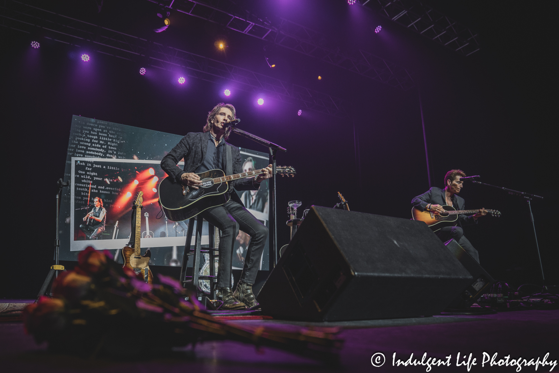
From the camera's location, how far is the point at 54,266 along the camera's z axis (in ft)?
12.1

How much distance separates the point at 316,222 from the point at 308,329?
43.2 inches

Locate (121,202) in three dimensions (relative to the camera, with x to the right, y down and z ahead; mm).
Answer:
(-2916, 297, 6176)

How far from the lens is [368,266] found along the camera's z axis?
1.66 metres

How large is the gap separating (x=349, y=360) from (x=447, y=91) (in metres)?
7.50

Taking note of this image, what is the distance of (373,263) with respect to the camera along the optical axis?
1.71 m

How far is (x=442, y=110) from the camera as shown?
716cm

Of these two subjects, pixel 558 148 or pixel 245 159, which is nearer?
pixel 558 148

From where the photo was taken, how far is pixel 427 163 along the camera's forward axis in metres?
7.29

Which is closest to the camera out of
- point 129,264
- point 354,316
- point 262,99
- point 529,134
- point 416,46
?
point 354,316

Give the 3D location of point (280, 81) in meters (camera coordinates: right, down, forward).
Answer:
(0.03, -2.68, 8.55)

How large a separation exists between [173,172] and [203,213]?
472 mm

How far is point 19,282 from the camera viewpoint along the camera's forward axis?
5715 mm

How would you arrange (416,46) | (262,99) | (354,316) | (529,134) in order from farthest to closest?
(262,99)
(416,46)
(529,134)
(354,316)

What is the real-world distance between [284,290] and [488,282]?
2.29 metres

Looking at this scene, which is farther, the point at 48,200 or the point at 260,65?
the point at 260,65

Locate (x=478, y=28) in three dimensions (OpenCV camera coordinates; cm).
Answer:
(382, -303, 643)

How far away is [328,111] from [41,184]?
7041mm

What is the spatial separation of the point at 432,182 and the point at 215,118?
5.35 meters

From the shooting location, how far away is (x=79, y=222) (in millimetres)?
5793

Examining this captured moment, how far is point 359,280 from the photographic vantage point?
1.60 metres

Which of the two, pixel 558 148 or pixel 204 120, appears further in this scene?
pixel 204 120

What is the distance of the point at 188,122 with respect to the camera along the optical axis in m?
7.67
